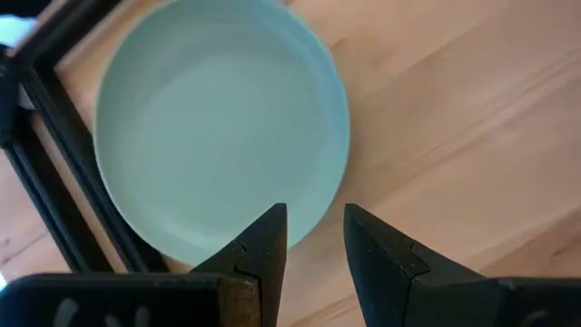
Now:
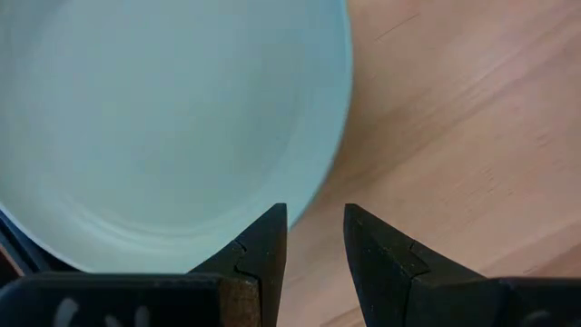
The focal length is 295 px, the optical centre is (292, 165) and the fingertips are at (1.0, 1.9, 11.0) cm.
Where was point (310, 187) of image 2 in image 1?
[322, 206]
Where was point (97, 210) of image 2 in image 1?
[177, 219]
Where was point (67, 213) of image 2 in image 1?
[158, 220]
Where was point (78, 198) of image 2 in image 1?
[165, 210]
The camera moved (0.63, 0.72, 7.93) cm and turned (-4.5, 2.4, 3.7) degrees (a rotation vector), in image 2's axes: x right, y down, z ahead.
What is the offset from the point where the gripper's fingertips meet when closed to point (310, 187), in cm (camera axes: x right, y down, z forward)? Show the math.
Same point in image 1: (322, 206)
Lens distortion: small
Without the rotation = (322, 206) rotated by (4.5, -2.4, -3.7) degrees = (311, 181)
Shift in y = 181 − 187 = -6 px, too small to triangulate
Depth ≈ 13.2 cm
Right of the camera = (x − centre x) × depth ÷ focal length = (310 − 292) × 13.2 ÷ 295 = 0.8 cm
Down from the camera = (y − centre y) × depth ÷ focal length = (187 − 165) × 13.2 ÷ 295 = 1.0 cm
Offset = (right, down, depth) − fingertips = (0.8, 1.0, 13.2) − (1.0, 1.9, 11.0) = (-0.2, -0.9, 2.2) cm
Between the fingers? no
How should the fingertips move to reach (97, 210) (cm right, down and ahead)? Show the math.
Same point in image 1: (177, 219)
Lens distortion: small
Without the rotation = (177, 219) rotated by (4.5, -2.4, -3.7) degrees = (167, 204)
Shift in x = 167 − 97 = 70 px
Pixels from centre = 167 − 292 = -125 px
Depth = (focal length × move right − pixels from centre × move ahead) ÷ shift = (295 × 0.63 − (-125) × 7.93) ÷ 70 = (185.85 − (-991.25)) ÷ 70 = 1177.1 ÷ 70 = 16.8 cm
Right of the camera = (x − centre x) × depth ÷ focal length = (97 − 292) × 16.8 ÷ 295 = -11.1 cm
Down from the camera = (y − centre y) × depth ÷ focal length = (210 − 165) × 16.8 ÷ 295 = 2.6 cm
Offset = (right, down, depth) − fingertips = (-11.1, 2.6, 16.8) − (1.0, 1.9, 11.0) = (-12.1, 0.7, 5.8) cm
Between the fingers? no
